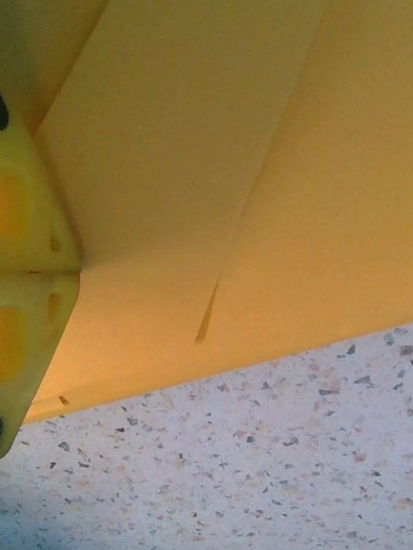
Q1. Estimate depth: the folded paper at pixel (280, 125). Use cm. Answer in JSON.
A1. {"estimate_cm": 7.1}

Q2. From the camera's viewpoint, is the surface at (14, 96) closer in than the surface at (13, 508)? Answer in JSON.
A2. {"estimate": true}

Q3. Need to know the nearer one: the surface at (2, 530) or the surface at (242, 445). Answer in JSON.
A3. {"estimate": "surface at (242, 445)"}

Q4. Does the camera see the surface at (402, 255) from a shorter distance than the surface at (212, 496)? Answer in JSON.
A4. {"estimate": true}

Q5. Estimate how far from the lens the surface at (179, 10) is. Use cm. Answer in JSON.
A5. {"estimate_cm": 6.4}

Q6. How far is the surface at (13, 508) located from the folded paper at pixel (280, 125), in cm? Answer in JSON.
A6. {"estimate_cm": 15.9}

